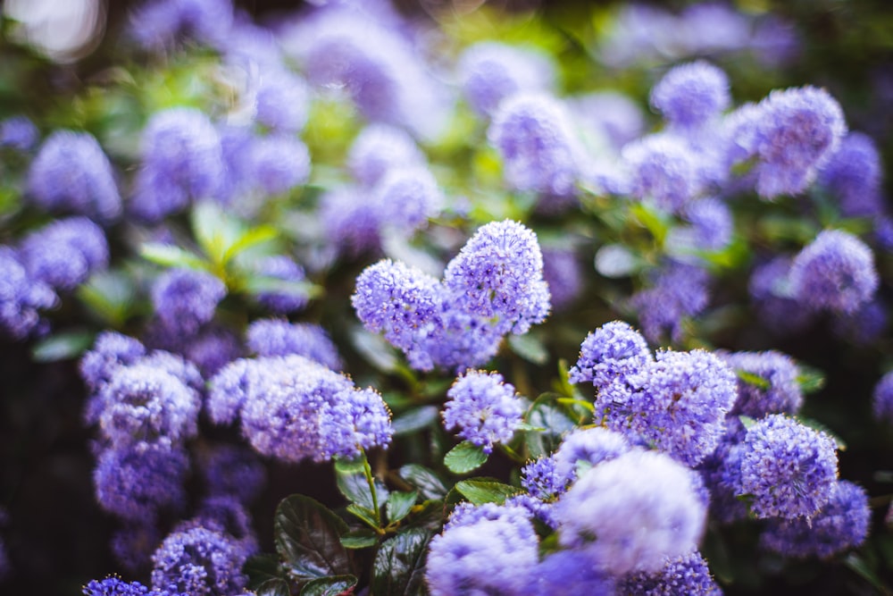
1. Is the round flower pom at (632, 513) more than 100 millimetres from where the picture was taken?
yes
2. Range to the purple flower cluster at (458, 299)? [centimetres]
17.2 centimetres
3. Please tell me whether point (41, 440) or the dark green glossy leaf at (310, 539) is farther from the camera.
point (41, 440)
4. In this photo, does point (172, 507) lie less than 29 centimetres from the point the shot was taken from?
yes
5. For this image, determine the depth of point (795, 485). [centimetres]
16.1 centimetres
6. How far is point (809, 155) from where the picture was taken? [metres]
0.211 metres
